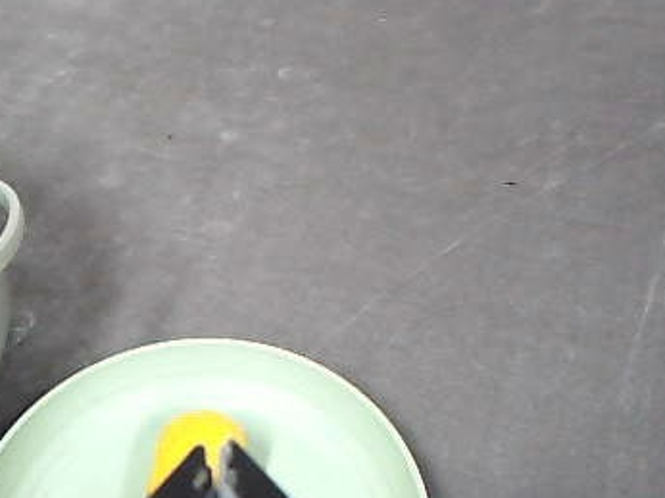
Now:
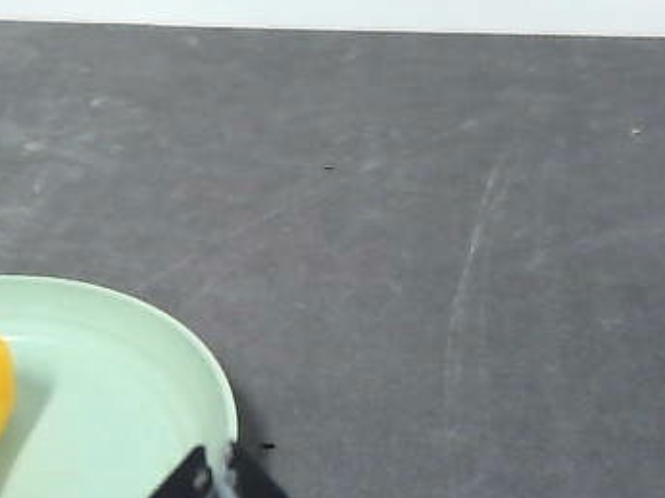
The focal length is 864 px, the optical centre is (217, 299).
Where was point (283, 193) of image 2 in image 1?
[466, 217]
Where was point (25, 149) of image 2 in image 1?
[221, 139]
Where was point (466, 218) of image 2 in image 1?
[643, 265]
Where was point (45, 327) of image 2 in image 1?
[263, 389]
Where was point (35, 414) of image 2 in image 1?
hidden
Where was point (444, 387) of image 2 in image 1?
[606, 478]
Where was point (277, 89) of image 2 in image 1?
[462, 61]
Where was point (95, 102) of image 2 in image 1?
[281, 74]
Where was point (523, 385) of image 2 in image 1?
out of view
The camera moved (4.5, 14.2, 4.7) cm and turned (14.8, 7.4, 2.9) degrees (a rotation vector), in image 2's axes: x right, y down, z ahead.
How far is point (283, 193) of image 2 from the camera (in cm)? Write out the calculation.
In image 1: (466, 217)
Lens distortion: small
With the camera's turn undone = (466, 217) rotated by (-14.8, -7.4, -2.9) degrees = (351, 432)
Disparity in y = 432 − 193 = 239 px
Pixels from centre = 432 − 299 = 133 px
Depth = (focal length × move down − pixels from centre × move ahead) / disparity = (864 × 14.2 − 133 × 4.7) / 239 = (12268.8 − 625.1) / 239 = 11643.7 / 239 = 48.7 cm
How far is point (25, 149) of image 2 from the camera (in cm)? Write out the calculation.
In image 1: (221, 139)
Lens distortion: small
With the camera's turn undone = (221, 139) rotated by (-14.8, -7.4, -2.9) degrees = (107, 367)
Disparity in y = 367 − 149 = 218 px
Pixels from centre = 367 − 299 = 68 px
Depth = (focal length × move down − pixels from centre × move ahead) / disparity = (864 × 14.2 − 68 × 4.7) / 218 = (12268.8 − 319.6) / 218 = 11949.2 / 218 = 54.8 cm
